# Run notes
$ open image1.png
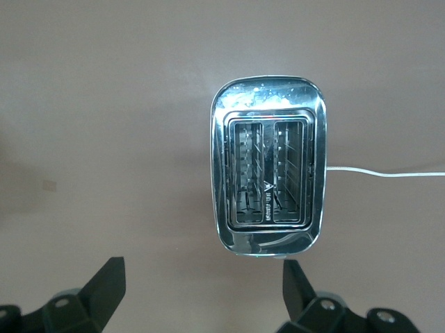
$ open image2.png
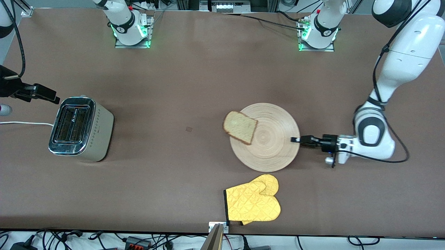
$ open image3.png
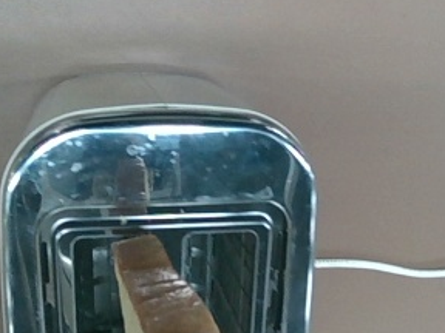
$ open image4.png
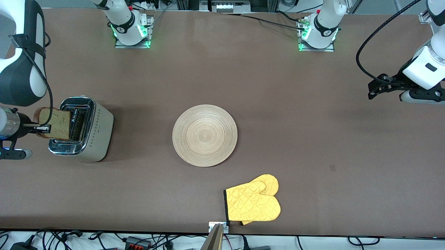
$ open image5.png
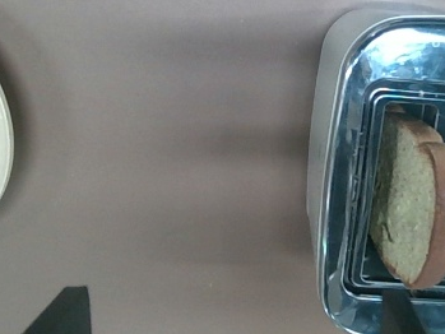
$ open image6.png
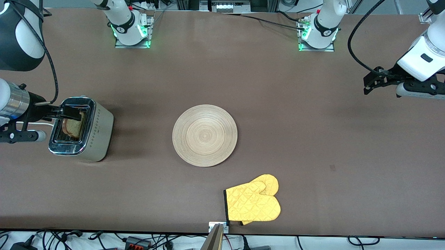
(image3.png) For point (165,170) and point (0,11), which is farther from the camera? Farther: point (0,11)
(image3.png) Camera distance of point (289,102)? About 47.5 cm.
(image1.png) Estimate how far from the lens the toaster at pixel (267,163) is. 36.7 cm.
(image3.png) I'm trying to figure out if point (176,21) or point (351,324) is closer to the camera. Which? Point (176,21) is closest.
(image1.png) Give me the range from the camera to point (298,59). It's about 50.5 cm away.
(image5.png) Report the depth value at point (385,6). Estimated at 46.8 cm.
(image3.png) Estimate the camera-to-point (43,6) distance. Around 41.9 cm.
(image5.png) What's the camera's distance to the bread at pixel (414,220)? 31.6 cm.
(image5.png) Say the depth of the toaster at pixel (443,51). The depth is 30.6 cm.
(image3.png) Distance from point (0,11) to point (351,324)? I get 38.8 cm.
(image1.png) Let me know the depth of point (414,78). I'd estimate 50.3 cm.
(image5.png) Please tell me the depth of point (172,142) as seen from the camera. Looks like 54.3 cm.
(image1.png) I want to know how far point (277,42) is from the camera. Estimated at 50.0 cm.
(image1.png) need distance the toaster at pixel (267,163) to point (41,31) Somewhere around 50.5 cm.
